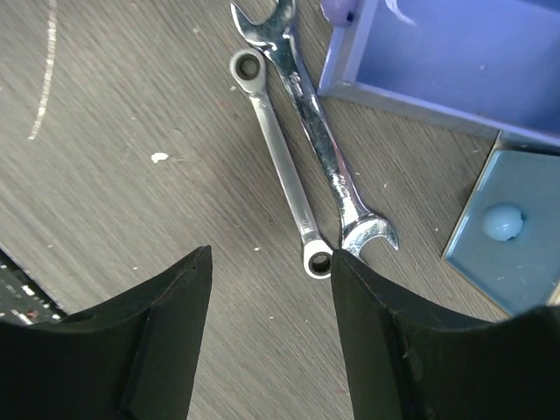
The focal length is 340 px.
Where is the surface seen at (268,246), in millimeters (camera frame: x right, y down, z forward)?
(-4, 20, 214)

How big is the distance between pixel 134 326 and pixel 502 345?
0.209 feet

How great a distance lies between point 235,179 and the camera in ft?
0.662

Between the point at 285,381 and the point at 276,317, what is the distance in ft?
0.174

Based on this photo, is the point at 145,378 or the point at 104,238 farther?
the point at 104,238

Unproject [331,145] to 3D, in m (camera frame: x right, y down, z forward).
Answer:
(0.032, -0.039, 0.196)

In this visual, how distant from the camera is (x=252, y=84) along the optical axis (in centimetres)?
18.7

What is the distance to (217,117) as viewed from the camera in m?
0.192

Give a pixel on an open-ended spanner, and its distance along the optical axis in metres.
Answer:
[315,140], 0.195 metres

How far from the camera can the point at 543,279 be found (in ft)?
0.475

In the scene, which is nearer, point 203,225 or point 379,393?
point 379,393

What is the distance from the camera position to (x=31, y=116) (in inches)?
7.45

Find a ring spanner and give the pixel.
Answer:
[280,161]

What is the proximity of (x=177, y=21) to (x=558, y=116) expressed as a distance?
216 mm

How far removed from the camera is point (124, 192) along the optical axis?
20.2 centimetres

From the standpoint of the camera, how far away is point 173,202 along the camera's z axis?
0.671 feet

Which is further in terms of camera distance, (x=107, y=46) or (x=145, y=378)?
(x=107, y=46)

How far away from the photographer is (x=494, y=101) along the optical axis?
0.623ft

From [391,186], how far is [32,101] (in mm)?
209

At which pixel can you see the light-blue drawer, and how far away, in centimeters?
(503, 220), 16.7 centimeters
